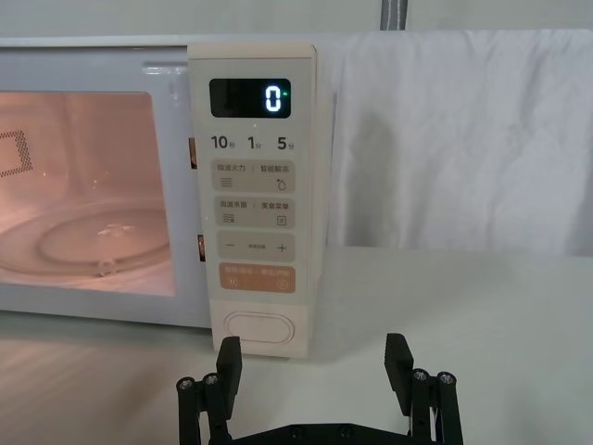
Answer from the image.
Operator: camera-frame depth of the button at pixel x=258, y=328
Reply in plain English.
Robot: 297 mm or so.
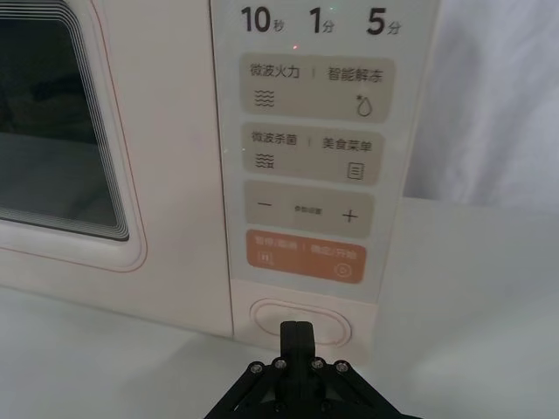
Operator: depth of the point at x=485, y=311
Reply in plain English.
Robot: 260 mm or so.
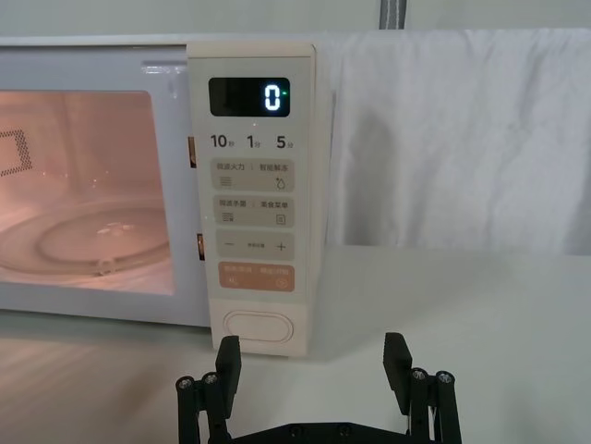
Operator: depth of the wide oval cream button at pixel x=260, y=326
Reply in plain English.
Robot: 296 mm or so.
